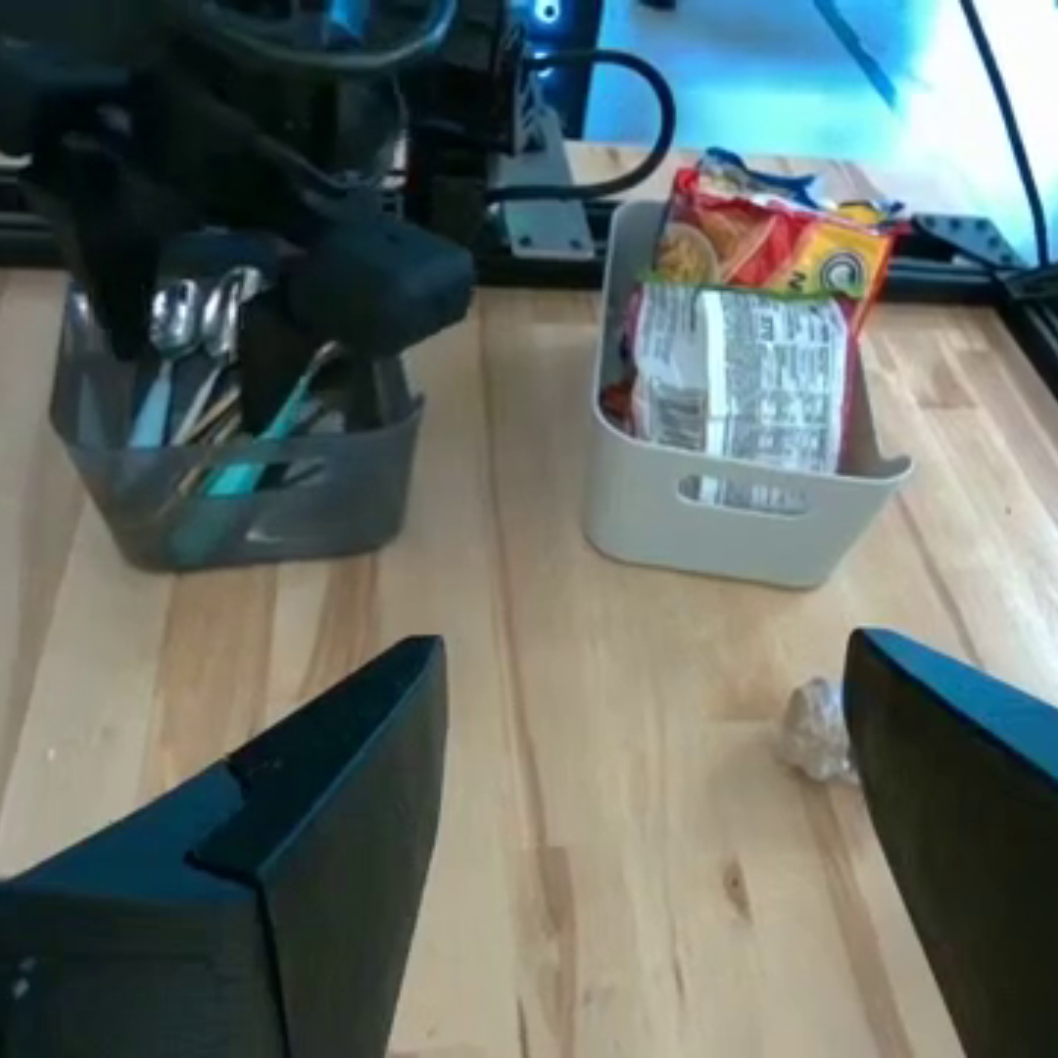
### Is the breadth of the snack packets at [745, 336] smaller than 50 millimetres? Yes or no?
No

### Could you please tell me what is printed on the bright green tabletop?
The tabletop is actually light brown wood, and it shows only natural grain with no printing.

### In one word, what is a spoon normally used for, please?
Eating

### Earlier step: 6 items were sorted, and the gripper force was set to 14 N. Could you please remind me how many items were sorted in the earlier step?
6 items were sorted in the earlier step.

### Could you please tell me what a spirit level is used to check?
A spirit level is used to check whether a surface is perfectly horizontal or vertical.

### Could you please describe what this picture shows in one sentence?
Two dark gripper jaws reach over a wooden work surface that holds a bin of utensils, a bin of packaged food and a small crumpled object, with another dark robotic device above the utensils.

